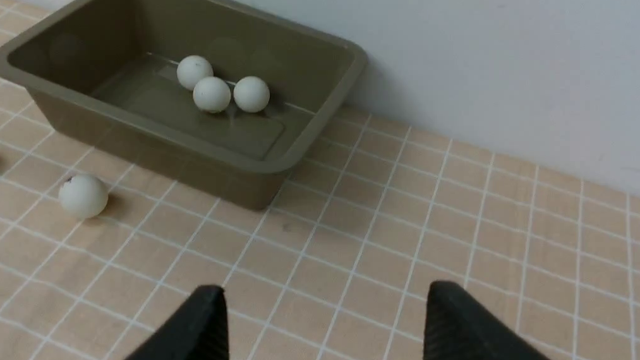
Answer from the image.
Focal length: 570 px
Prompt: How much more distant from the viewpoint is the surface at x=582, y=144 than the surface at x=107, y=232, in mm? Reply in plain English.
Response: The surface at x=582, y=144 sits 103 millimetres further back.

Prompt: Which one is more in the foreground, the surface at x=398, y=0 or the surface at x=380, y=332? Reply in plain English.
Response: The surface at x=380, y=332 is closest.

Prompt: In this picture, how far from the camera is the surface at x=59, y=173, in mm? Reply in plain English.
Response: Roughly 558 millimetres.

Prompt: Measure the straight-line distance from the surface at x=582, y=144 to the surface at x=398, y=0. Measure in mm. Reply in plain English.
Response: About 247 millimetres apart.

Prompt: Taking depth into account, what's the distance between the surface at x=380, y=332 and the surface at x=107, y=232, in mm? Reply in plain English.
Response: Around 255 millimetres.

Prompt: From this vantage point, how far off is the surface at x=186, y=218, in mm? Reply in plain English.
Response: Roughly 534 millimetres.

